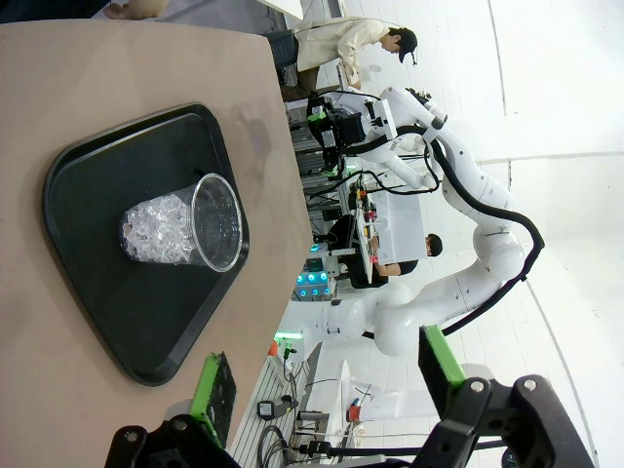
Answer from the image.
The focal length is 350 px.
**Tell me the distance between the camera and pixel [295, 369]. A rough figure will do.**
Estimated at 1.0 m.

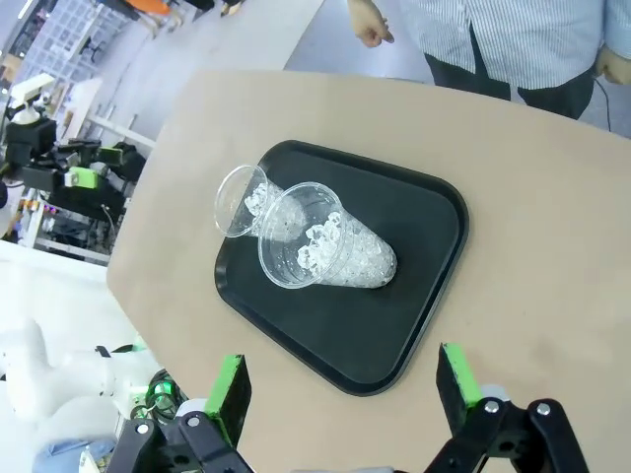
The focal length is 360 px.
**Tell me the distance between the camera and pixel [35, 268]. A rough figure will do.**
Estimated at 1.4 m.

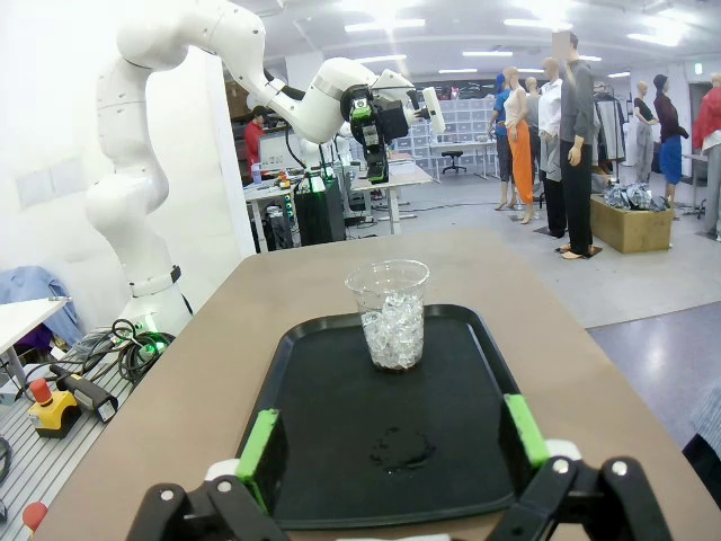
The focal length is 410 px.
**Tell me the distance between the camera and pixel [65, 519]. A rough figure will do.**
Estimated at 0.3 m.

